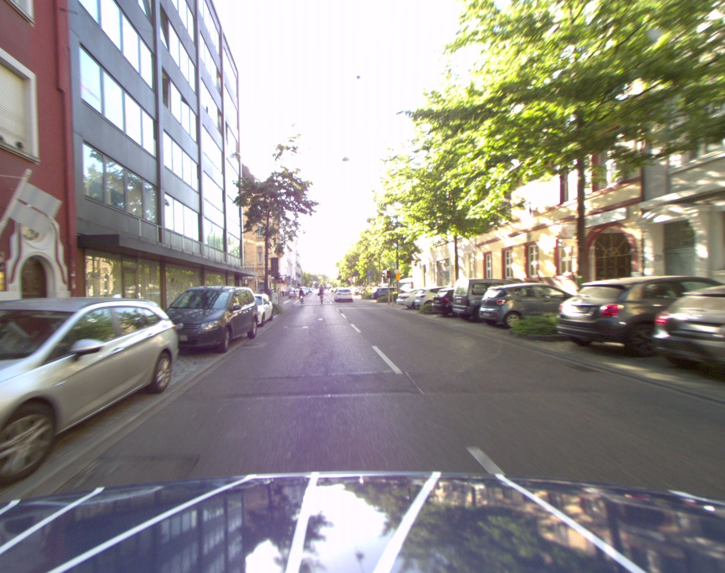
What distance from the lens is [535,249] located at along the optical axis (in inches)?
901

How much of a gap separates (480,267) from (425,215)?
516 inches

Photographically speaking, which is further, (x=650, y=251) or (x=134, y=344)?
(x=650, y=251)

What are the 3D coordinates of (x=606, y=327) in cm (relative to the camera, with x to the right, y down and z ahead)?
(478, 84, 791)

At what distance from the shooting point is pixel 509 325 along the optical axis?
12704 millimetres

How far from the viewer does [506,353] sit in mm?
9581

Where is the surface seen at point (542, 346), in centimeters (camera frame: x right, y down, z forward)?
(463, 158, 1017)

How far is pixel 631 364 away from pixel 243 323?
9169 millimetres

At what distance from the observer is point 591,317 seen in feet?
27.2

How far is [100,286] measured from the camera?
11087 mm

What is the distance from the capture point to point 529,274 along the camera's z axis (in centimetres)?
2292

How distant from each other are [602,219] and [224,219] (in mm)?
23904

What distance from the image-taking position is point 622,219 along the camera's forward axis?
16.1 metres

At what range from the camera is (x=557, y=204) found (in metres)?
20.2

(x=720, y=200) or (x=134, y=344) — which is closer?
(x=134, y=344)

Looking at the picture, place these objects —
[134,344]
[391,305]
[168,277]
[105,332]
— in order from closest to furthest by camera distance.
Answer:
[105,332] < [134,344] < [168,277] < [391,305]

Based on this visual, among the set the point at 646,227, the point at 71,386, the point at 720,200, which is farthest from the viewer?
the point at 646,227

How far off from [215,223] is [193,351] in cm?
1903

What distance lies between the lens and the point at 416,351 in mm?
9682

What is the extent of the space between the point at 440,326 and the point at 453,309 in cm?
120

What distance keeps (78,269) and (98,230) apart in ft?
5.40

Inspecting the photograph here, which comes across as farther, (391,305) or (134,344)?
(391,305)

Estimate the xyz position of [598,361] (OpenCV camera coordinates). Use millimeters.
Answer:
(4954, 1623, 8439)
